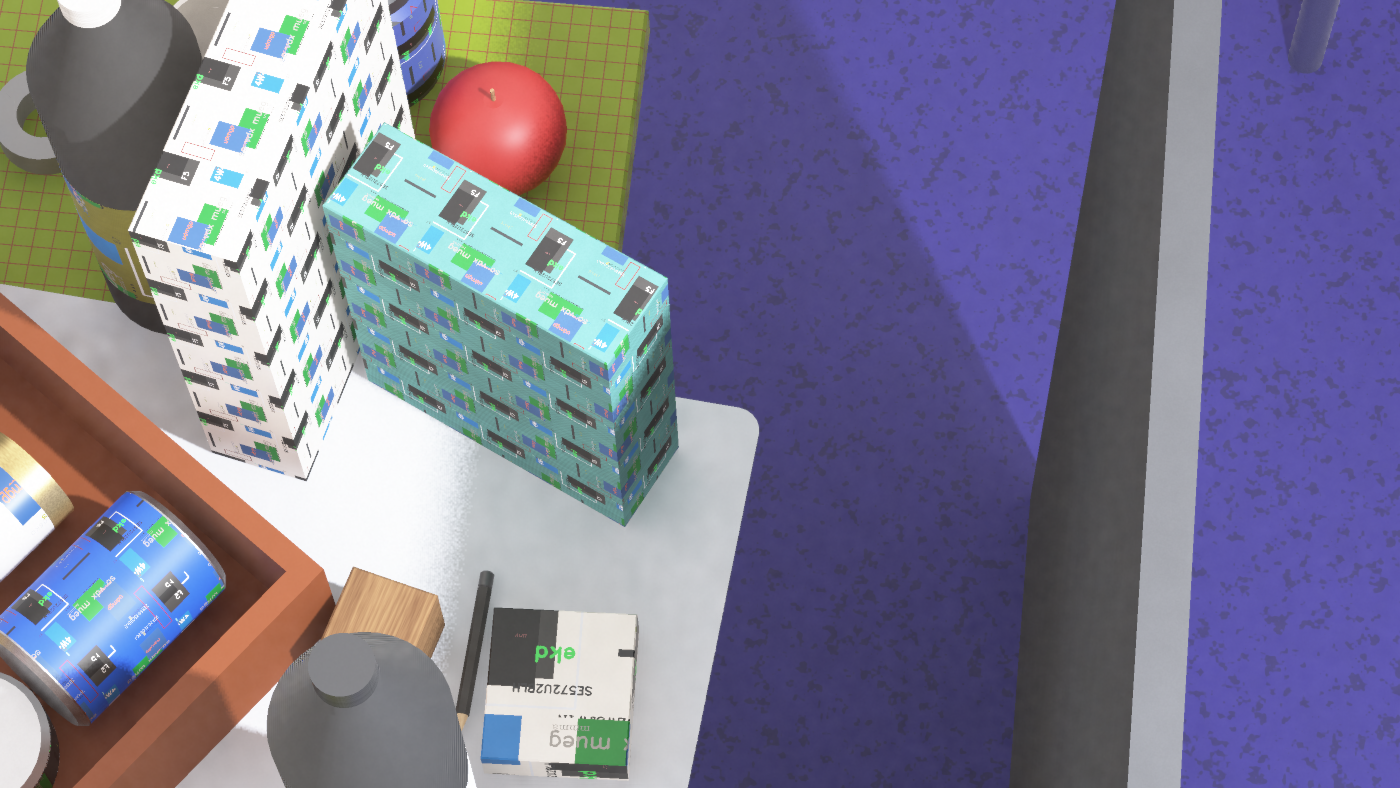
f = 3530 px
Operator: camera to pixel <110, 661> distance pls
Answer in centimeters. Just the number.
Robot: 184
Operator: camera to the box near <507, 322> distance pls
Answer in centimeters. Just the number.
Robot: 176
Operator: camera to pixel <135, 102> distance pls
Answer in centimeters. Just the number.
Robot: 176
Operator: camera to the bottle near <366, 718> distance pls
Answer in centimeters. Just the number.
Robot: 159
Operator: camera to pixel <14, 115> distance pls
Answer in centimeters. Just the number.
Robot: 202
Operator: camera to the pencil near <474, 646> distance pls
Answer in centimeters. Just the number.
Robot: 189
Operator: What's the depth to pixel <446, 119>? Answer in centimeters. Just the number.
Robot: 196
